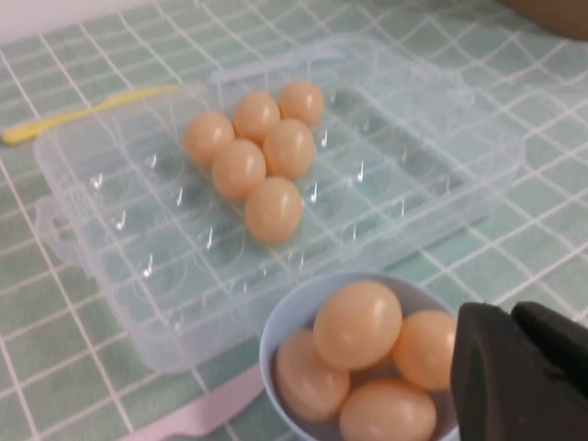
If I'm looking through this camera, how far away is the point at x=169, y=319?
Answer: 366 millimeters
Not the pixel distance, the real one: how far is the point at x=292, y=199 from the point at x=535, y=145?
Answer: 228 millimeters
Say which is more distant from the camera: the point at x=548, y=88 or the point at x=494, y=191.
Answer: the point at x=548, y=88
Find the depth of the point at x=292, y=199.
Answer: 391 millimeters
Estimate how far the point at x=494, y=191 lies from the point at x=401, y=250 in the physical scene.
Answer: 86 millimeters
